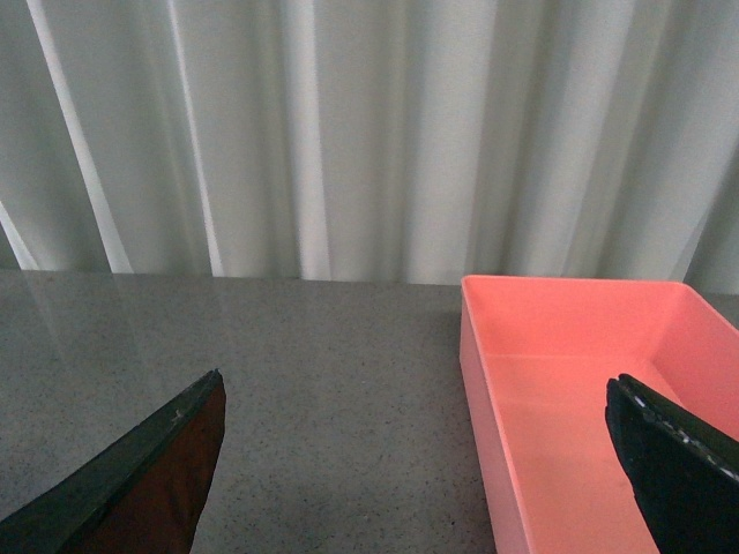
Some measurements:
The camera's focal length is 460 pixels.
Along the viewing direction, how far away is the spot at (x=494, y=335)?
The camera is 20.9 in from the spot at (x=494, y=335).
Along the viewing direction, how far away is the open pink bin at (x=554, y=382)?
The camera is 19.7 in from the open pink bin at (x=554, y=382).
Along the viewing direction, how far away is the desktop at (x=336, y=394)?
The camera is 19.2 in from the desktop at (x=336, y=394).
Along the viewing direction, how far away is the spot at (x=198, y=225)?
The camera is 27.5 in from the spot at (x=198, y=225).
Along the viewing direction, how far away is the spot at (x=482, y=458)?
The camera is 15.5 in from the spot at (x=482, y=458).
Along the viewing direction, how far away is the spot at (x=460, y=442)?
The camera is 17.0 in from the spot at (x=460, y=442).
